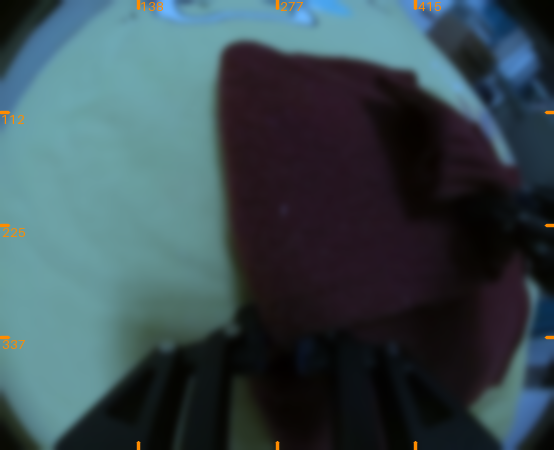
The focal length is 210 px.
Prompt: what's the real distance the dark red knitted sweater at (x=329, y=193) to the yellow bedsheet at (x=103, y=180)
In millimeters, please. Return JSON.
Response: {"answer_mm": 134}

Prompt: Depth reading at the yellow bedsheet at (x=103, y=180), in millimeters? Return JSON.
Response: {"answer_mm": 93}

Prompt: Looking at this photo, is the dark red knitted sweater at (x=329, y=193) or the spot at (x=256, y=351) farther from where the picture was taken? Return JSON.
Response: {"answer": "dark red knitted sweater at (x=329, y=193)"}

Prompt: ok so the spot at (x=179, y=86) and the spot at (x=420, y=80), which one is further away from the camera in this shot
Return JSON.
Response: {"answer": "spot at (x=420, y=80)"}

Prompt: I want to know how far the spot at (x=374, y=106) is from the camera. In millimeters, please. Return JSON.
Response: {"answer_mm": 122}

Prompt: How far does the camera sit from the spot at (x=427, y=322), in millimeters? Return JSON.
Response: {"answer_mm": 102}

